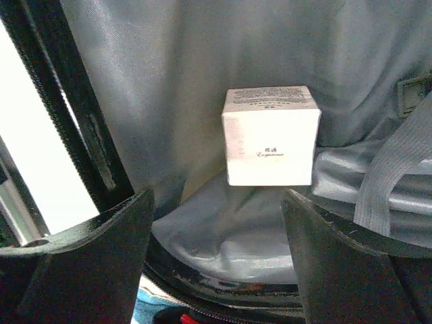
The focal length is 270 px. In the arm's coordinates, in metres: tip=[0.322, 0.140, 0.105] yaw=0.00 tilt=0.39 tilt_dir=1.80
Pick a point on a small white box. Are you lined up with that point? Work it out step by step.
Small white box: pixel (270, 135)
Where the gripper would land: (224, 147)
Error right in the image ≈ 0.029 m
Error up in the image ≈ 0.026 m
Image right, in the arm's axes = (cos(yaw), sin(yaw)) = (cos(0.00), sin(0.00)) = (1.000, 0.000)
Image up, in the arm's axes = (-sin(yaw), cos(yaw)) = (0.000, 1.000)
Move = error right · image right + error up · image up = 0.029 · (1.000, 0.000) + 0.026 · (0.000, 1.000) = (0.029, 0.026) m
Target = tip + move = (0.322, 0.140) + (0.029, 0.026) = (0.351, 0.166) m
Length of the move = √(0.029² + 0.026²) = 0.039 m
Lined up (within 0.02 m)? 0.039 ≥ 0.02, so no
